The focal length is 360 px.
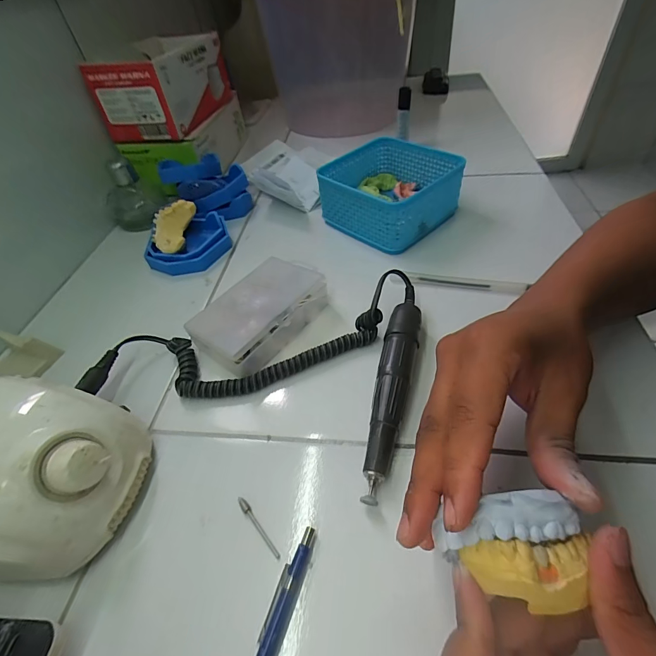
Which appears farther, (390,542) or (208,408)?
(208,408)

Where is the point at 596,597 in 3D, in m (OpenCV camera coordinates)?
(0.103, 0.103, 0.139)

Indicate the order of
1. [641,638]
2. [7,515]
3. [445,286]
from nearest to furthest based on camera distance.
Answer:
[641,638]
[7,515]
[445,286]

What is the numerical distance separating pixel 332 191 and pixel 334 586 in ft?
1.184

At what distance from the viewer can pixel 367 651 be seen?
7.50 inches

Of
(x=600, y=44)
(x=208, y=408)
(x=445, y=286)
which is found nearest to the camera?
(x=208, y=408)

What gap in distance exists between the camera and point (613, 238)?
0.901 ft

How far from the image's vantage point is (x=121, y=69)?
41.5 cm

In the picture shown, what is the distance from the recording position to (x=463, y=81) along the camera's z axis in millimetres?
828

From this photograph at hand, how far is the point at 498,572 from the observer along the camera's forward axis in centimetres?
14.6

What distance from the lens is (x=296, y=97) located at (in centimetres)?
84.3

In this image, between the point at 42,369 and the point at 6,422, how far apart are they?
144mm

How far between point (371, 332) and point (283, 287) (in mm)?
93

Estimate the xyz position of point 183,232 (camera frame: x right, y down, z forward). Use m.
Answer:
(-0.173, -0.115, 0.439)

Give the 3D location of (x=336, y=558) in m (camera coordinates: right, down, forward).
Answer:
(0.006, 0.137, 0.217)

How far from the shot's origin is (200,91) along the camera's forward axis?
508 millimetres

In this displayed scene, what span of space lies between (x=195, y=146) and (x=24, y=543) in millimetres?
458

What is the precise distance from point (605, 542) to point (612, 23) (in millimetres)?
2361

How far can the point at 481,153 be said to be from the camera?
2.988 ft

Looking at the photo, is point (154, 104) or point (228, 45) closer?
point (154, 104)

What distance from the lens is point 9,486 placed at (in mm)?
197

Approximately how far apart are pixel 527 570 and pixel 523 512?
0.020 meters
